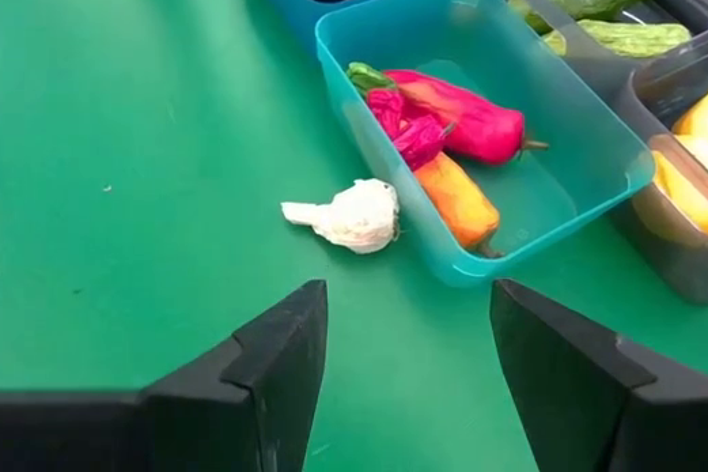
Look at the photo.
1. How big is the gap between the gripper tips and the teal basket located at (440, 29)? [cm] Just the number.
27.5
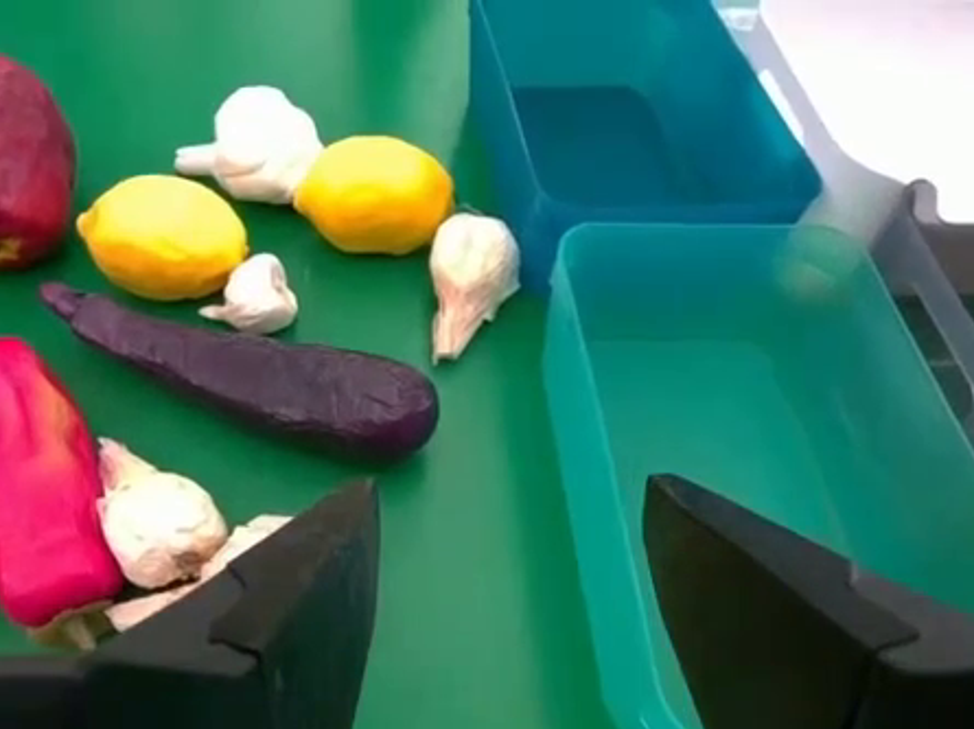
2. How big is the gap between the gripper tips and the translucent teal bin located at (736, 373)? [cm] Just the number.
24.6
